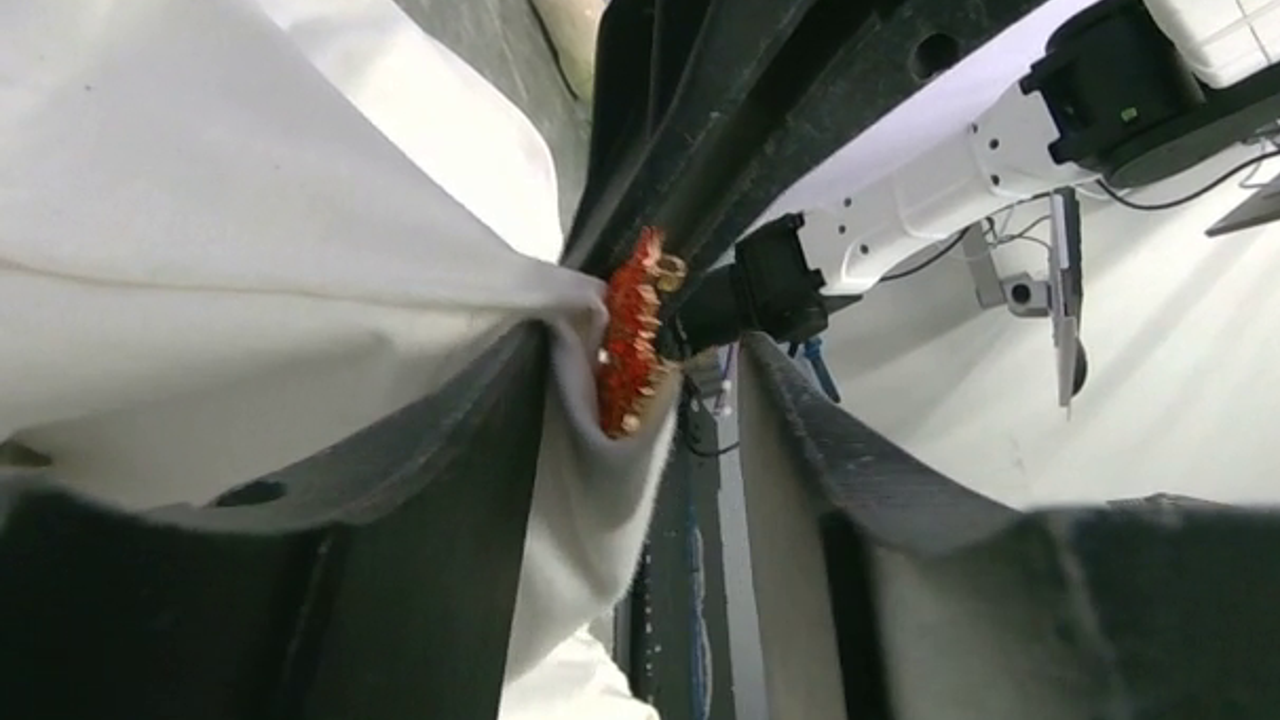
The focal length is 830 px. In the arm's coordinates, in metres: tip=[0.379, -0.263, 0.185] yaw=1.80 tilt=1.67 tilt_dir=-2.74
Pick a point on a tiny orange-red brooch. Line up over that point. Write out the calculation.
Tiny orange-red brooch: at (630, 368)
Going straight down, the gripper lands at: (56, 572)
Error right in the image ≈ -0.007 m (measured in the arm's xy plane; from this camera angle, the point appears right of the landing spot)
Error up in the image ≈ -0.013 m (measured in the arm's xy plane; from this camera angle, the point appears above the landing spot)
Image right, in the arm's axes = (cos(yaw), sin(yaw)) = (cos(1.80), sin(1.80)) = (-0.227, 0.974)
Image up, in the arm's axes = (-sin(yaw), cos(yaw)) = (-0.974, -0.227)
Move = error right × image right + error up × image up = -0.007 × (-0.227, 0.974) + (-0.013) × (-0.974, -0.227) = (0.014, -0.004) m
Goal = tip + move = (0.379, -0.263) + (0.014, -0.004) = (0.393, -0.267) m
Length of the move = √(0.014² + (-0.004)²) = 0.015 m
Lined up before moving (within 0.02 m)? 0.015 < 0.02, so yes
